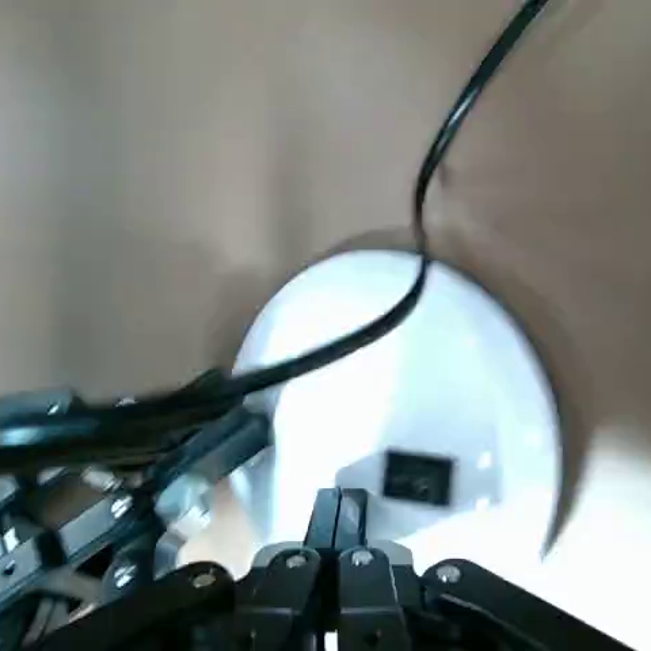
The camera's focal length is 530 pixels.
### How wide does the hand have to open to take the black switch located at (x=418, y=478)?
2.3 centimetres.

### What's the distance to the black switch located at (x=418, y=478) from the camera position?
17.9 centimetres.

